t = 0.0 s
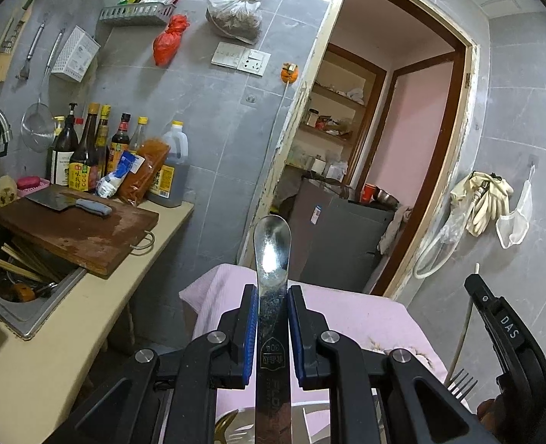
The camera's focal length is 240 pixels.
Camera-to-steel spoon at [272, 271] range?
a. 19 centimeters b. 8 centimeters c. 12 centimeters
c
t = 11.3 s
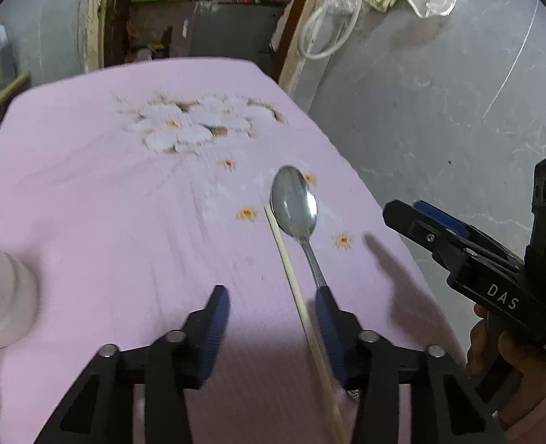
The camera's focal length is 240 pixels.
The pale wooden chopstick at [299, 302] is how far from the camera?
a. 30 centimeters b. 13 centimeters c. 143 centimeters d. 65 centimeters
b
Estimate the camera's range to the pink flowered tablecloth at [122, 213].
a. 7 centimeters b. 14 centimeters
b
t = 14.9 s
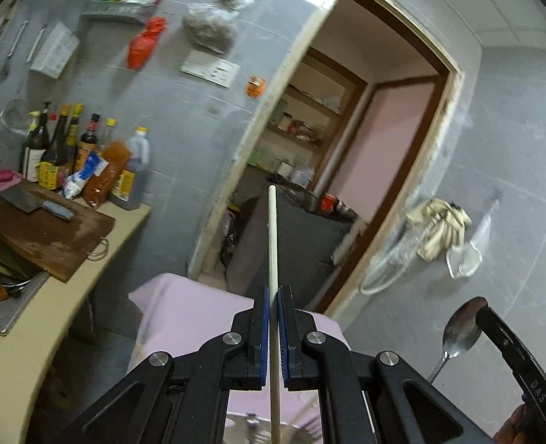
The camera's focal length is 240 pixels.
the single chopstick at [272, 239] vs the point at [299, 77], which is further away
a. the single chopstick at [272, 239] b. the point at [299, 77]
b
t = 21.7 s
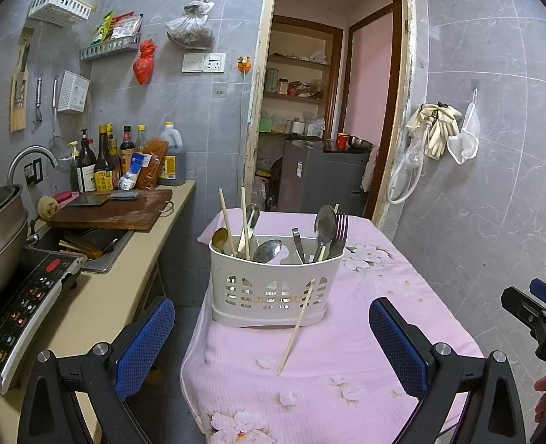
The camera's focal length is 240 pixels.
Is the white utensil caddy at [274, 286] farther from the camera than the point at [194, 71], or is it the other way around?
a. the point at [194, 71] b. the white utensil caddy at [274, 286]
a
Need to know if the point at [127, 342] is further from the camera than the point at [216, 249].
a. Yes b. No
b
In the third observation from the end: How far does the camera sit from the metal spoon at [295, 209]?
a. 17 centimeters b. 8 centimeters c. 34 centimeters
a
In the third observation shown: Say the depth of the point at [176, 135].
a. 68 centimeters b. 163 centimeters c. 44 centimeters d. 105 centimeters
a
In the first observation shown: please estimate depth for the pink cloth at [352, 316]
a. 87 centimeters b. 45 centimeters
b
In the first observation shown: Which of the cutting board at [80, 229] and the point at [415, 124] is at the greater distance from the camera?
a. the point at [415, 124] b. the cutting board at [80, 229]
a
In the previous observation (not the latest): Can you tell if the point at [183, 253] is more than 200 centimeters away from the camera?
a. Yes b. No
b
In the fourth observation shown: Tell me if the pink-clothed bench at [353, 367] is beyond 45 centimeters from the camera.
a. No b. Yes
a
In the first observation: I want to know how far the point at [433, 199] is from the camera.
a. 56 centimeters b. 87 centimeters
b
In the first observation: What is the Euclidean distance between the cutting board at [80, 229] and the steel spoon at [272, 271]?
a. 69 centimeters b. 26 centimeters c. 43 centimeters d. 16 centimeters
c
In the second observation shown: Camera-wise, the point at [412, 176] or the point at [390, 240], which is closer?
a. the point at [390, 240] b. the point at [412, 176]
a
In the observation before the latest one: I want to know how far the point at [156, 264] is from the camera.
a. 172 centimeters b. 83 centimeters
b
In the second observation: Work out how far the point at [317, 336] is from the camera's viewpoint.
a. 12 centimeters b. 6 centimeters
a
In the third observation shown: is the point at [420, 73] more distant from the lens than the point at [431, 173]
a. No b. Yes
b
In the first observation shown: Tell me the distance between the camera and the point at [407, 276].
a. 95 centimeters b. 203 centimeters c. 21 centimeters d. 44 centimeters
a
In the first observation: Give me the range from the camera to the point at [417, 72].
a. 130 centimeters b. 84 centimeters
a
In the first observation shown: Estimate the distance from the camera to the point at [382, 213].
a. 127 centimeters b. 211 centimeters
a
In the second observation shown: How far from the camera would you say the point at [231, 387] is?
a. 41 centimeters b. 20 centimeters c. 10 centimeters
c
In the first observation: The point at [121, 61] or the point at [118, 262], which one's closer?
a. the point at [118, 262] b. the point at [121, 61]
a
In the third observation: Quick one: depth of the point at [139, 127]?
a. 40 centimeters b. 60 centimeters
b
